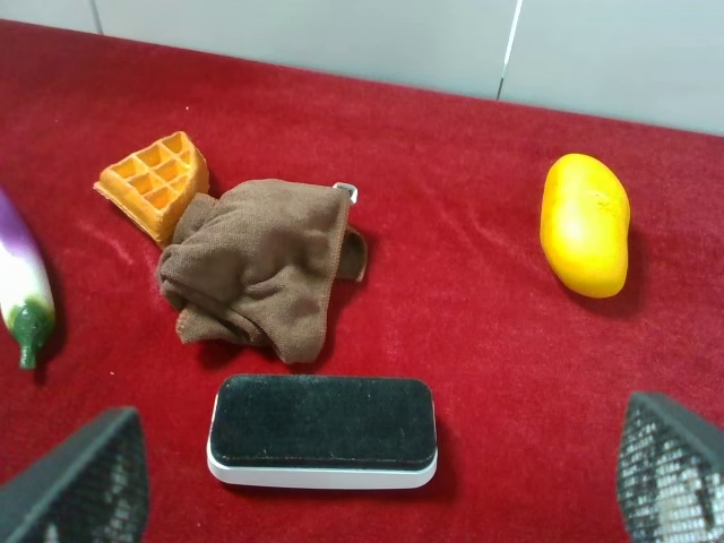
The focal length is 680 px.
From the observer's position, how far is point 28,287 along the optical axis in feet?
1.34

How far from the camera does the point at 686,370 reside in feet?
1.40

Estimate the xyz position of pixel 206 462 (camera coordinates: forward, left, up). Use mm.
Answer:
(367, 82, -100)

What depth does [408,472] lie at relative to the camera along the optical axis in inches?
13.33

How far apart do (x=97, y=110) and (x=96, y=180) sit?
0.10 metres

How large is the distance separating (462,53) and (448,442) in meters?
0.39

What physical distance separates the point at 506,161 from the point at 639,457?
1.523 ft

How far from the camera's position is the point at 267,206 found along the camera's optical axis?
432 mm

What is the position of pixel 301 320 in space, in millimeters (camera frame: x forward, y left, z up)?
(413, 35, -27)

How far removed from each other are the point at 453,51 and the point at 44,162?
363 millimetres

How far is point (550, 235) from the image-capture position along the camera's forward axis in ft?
1.52

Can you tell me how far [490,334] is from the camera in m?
0.44

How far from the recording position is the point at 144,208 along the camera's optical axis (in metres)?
0.45

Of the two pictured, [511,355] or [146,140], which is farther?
[146,140]

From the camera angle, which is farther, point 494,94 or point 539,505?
point 494,94

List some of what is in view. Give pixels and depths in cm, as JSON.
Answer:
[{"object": "eraser", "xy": [324, 429], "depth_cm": 34.5}]

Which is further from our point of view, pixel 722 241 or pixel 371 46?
pixel 371 46

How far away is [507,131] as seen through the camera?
1.927 feet
